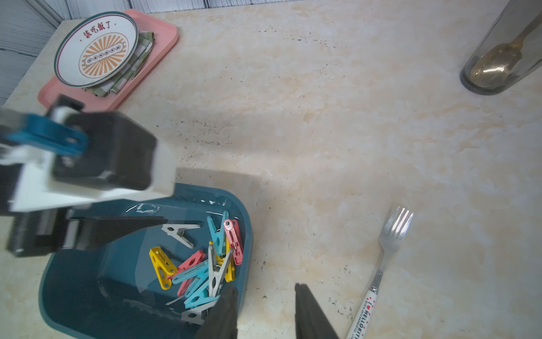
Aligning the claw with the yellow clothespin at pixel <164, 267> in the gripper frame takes 0.13 m to the left and 0.12 m down.
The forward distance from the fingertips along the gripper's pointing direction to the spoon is 0.22 m.
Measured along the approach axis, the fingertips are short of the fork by 0.11 m.
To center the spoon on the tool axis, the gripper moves 0.29 m to the right and 0.10 m up.
